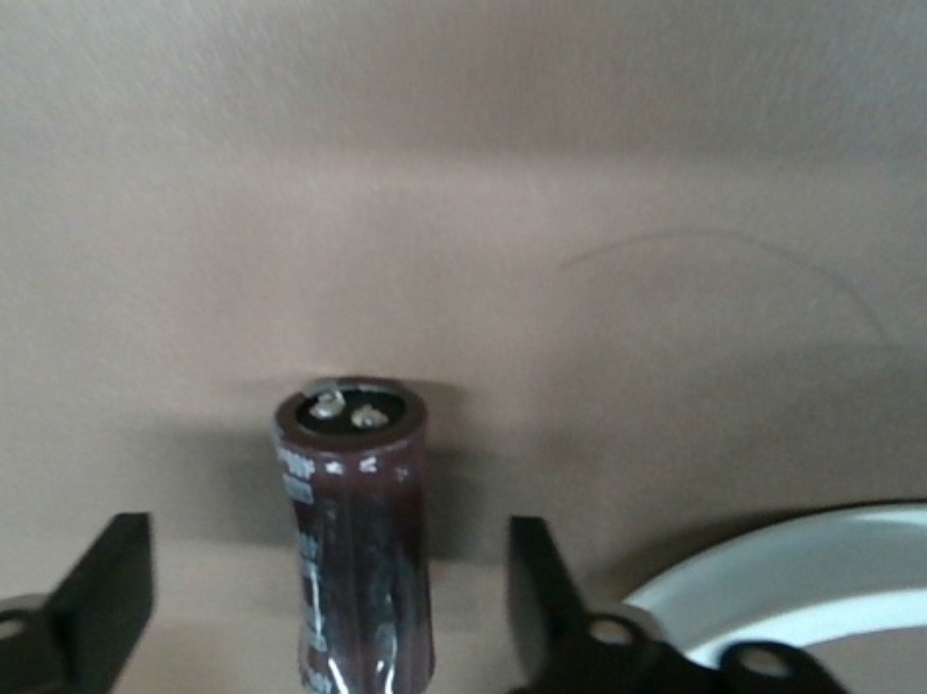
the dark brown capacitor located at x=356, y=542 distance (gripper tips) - 2.7 cm
